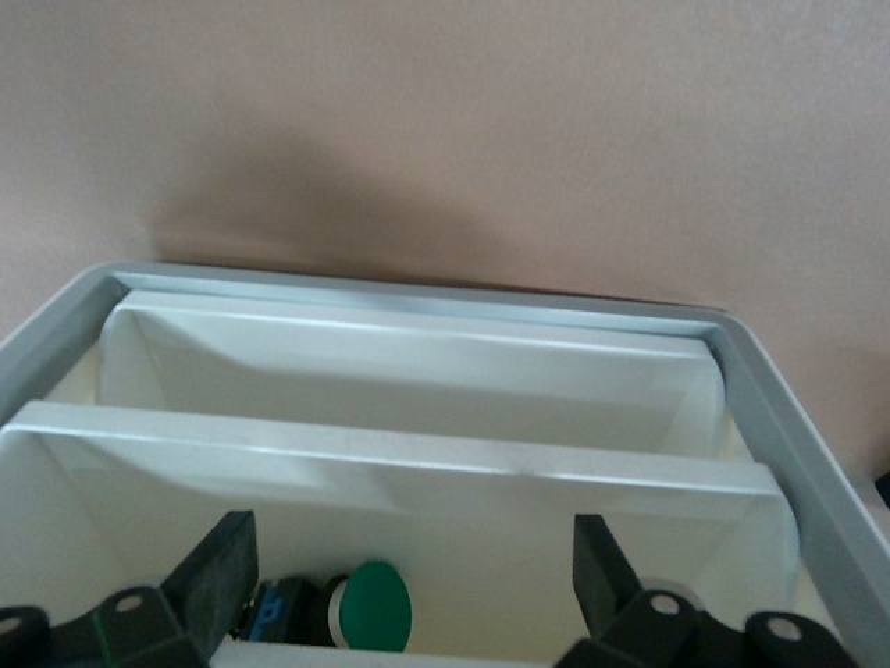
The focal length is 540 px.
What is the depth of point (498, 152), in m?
0.201
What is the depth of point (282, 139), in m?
0.205
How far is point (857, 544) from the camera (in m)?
0.147
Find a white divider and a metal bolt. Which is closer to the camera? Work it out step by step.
White divider: pixel (189, 354), depth ≈ 23.7 cm
Metal bolt: pixel (783, 626), depth ≈ 9.6 cm
Comparison: 9.6 < 23.7
Closer to the camera: metal bolt
